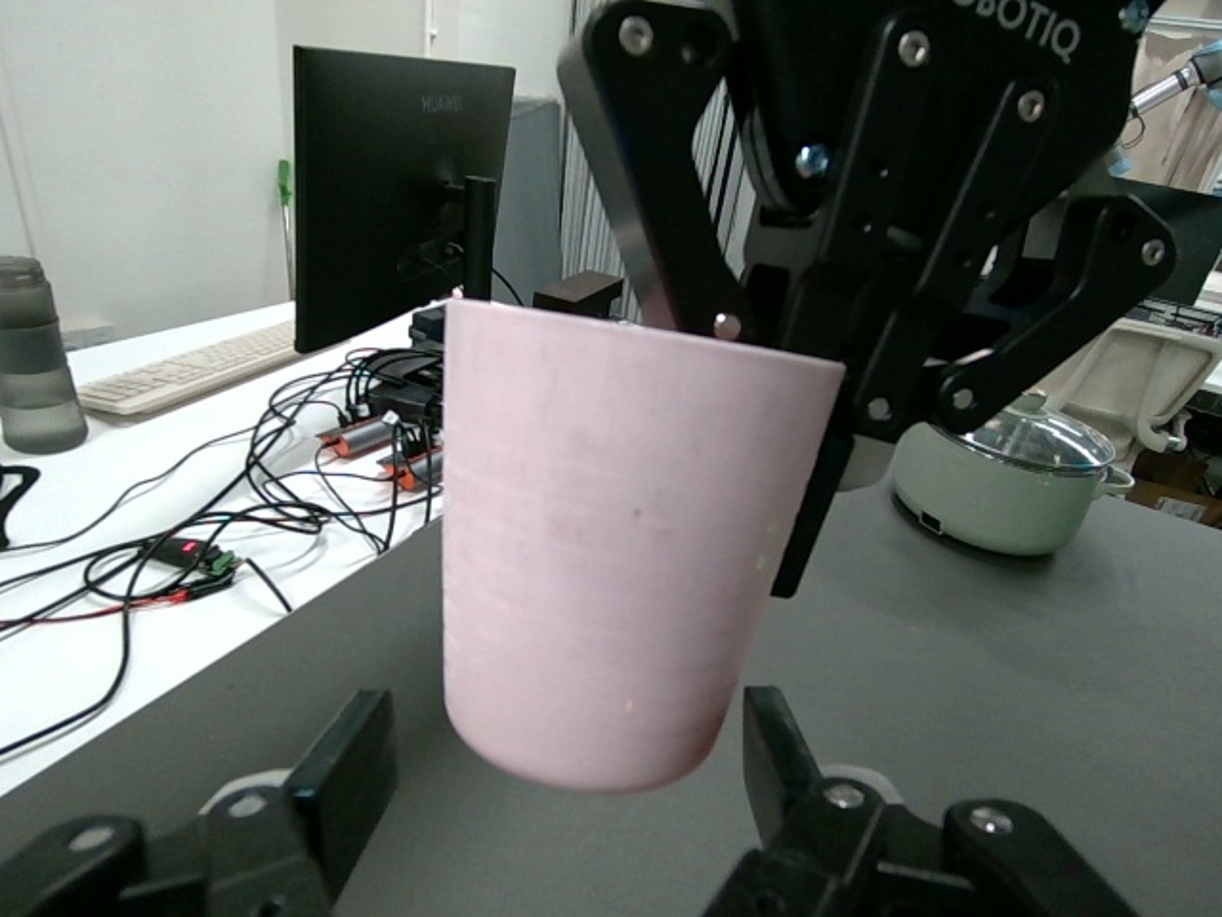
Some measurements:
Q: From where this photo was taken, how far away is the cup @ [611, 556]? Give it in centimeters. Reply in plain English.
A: The camera is separated from the cup @ [611, 556] by 11.9 cm.
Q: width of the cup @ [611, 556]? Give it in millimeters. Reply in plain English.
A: The true width of the cup @ [611, 556] is 60 mm.
